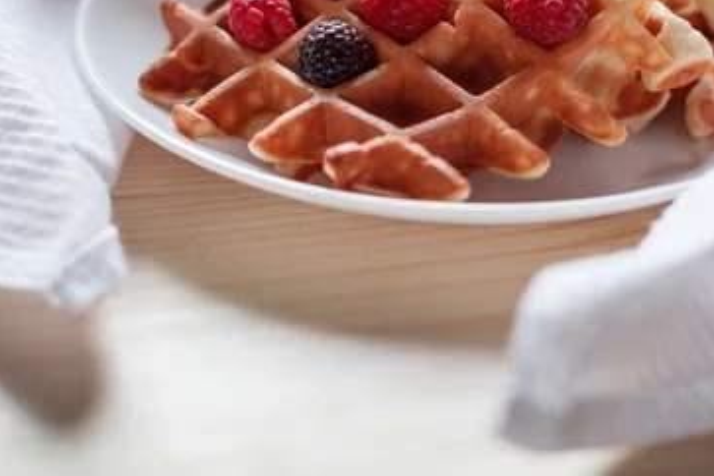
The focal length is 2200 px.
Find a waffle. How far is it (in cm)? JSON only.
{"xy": [427, 75], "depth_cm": 57.8}
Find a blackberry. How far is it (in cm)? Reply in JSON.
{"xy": [335, 54], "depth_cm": 58.0}
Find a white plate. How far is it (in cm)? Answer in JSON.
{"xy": [494, 195], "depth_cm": 57.3}
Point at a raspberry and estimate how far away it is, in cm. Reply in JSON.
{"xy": [402, 0], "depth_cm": 58.4}
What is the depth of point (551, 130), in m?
0.585
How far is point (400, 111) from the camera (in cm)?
59.0
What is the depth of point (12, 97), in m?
0.567
